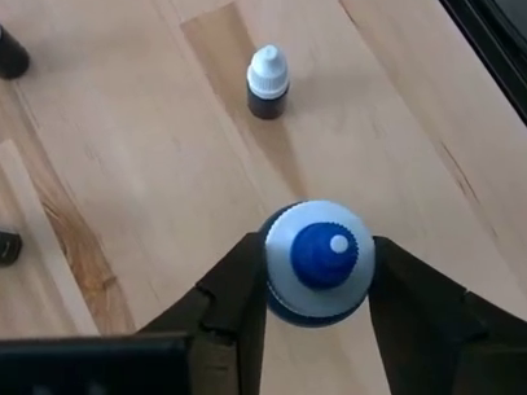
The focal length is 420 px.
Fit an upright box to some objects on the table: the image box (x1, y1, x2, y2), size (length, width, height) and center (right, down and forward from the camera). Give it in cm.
- black bottle with white cap: [246, 45, 290, 119]; [1.7, 1.3, 4.5]; [0.2, -4.7, 18.3] cm

